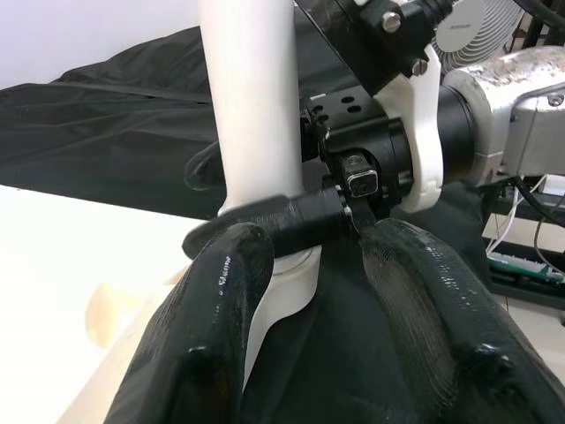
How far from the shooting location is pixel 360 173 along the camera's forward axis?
134 millimetres

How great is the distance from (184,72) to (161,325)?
464 mm

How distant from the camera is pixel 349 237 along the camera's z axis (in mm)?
137

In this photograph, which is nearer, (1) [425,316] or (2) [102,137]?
(1) [425,316]

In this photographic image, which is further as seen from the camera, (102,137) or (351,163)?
(102,137)

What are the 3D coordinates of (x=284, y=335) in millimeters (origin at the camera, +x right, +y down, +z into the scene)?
(0, 62, 181)

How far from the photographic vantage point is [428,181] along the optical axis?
14.4cm

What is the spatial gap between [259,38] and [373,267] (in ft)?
0.279

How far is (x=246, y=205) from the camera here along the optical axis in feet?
0.457

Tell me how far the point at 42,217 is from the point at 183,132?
158 millimetres

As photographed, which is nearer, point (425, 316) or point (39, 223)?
point (425, 316)

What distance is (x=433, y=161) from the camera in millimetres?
143

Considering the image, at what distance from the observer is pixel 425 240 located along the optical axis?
0.075 meters

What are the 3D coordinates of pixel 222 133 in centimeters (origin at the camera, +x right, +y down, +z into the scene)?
(-2.5, -3.1, 14.5)

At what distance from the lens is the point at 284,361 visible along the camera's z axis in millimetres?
170

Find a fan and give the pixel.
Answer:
(468, 26)

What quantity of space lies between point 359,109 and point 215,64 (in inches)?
2.46

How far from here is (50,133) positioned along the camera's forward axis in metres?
0.354
